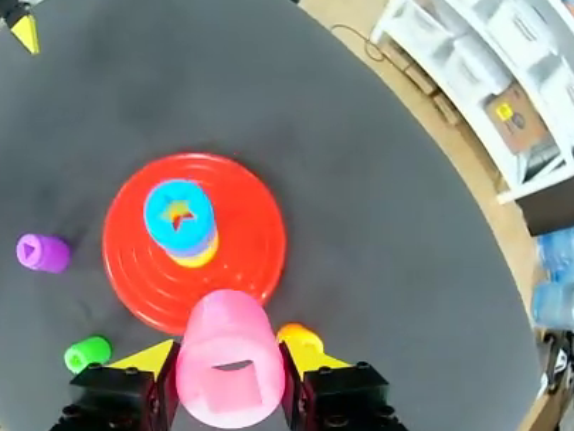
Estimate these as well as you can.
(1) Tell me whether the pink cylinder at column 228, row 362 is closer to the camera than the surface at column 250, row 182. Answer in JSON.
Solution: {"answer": true}
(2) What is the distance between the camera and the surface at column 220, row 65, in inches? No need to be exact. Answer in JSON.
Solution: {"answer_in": 13}
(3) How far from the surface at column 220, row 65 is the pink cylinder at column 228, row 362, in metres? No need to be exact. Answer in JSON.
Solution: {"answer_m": 0.33}
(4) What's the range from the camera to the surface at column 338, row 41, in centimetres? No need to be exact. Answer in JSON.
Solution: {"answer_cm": 37}
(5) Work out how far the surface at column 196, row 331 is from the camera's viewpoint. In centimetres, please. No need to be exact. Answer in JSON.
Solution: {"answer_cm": 10}
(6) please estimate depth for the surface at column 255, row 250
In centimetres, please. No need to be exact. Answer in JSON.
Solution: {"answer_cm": 26}
